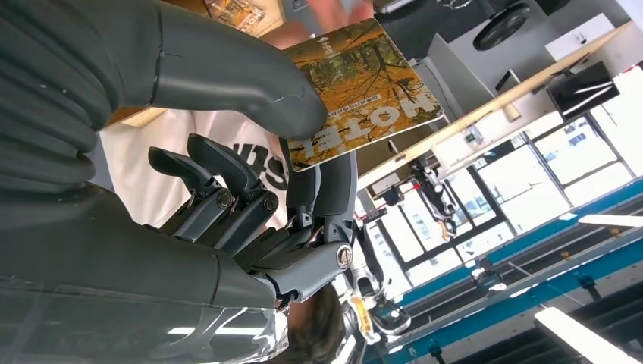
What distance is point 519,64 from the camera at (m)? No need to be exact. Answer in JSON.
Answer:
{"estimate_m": 2.75}
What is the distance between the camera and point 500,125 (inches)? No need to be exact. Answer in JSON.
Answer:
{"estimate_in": 115}
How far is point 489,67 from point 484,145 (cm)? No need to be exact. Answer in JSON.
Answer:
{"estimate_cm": 67}
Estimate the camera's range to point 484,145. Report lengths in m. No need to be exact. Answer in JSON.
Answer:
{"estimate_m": 2.94}
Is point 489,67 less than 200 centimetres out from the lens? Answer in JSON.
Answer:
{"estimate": false}
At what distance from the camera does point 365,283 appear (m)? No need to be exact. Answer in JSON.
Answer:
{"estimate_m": 1.81}
